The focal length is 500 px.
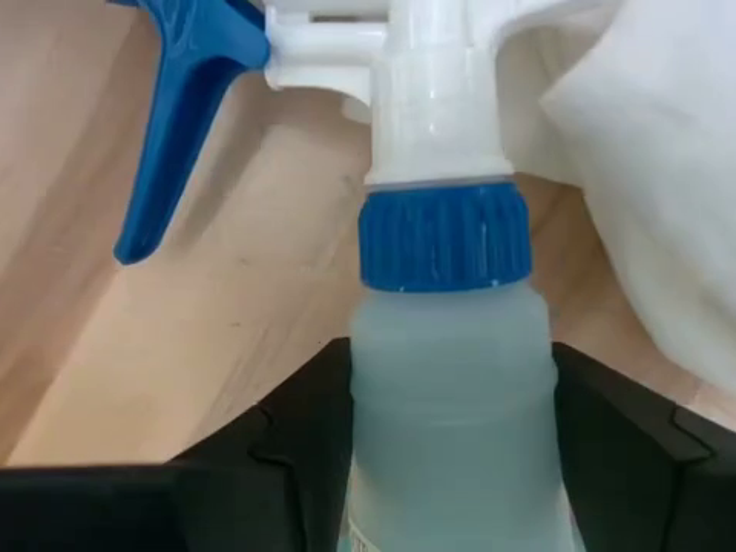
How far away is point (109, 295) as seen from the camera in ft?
0.490

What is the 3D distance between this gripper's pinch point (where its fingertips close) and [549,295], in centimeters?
5.5

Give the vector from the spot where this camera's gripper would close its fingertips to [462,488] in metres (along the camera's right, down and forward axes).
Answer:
(-0.003, 0.017, -0.022)

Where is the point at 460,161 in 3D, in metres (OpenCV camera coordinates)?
(0.016, -0.019, 0.082)

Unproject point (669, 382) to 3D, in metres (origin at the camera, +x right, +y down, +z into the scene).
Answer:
(0.097, 0.034, 0.151)

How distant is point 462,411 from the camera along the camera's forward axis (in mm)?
82

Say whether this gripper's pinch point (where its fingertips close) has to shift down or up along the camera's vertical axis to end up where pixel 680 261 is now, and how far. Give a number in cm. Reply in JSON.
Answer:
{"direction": "up", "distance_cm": 2.3}

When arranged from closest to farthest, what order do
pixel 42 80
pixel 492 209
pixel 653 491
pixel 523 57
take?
pixel 653 491 < pixel 492 209 < pixel 523 57 < pixel 42 80

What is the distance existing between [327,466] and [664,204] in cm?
7.7

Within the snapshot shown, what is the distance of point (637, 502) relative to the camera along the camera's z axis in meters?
0.065

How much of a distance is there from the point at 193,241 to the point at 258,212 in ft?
0.067

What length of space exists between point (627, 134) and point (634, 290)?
0.129 feet

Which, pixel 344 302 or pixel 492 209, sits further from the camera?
pixel 344 302

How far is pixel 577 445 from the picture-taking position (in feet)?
0.270

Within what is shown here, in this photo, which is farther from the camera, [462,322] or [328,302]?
[328,302]

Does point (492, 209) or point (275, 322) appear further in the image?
point (275, 322)

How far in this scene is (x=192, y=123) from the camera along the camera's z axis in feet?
0.354

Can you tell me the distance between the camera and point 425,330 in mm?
82

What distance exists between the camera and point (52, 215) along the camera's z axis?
0.480 feet

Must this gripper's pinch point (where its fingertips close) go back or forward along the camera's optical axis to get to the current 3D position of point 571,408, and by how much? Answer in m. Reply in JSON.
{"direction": "back", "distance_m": 0.024}

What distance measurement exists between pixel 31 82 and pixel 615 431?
16.4cm

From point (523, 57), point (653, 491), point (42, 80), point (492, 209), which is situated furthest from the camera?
point (42, 80)

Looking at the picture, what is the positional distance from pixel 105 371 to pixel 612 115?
0.150 metres

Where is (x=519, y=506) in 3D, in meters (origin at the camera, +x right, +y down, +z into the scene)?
(0.027, 0.042, 0.087)

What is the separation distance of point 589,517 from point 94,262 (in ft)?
0.463

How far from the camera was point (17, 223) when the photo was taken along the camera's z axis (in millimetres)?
147

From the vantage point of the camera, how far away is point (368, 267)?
3.50 inches
